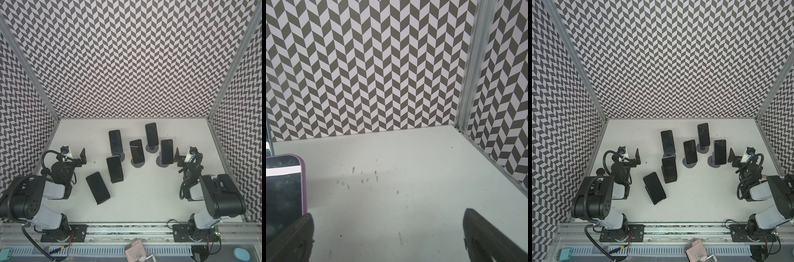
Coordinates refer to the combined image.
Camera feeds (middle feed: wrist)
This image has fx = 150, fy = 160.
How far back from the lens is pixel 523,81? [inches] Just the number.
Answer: 13.2
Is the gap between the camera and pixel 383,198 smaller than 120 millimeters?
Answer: Nope
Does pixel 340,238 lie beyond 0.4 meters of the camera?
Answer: Nope
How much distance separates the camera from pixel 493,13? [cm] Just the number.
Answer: 40.4
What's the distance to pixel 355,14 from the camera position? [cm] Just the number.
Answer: 36.7
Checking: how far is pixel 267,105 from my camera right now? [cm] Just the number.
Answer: 40.7
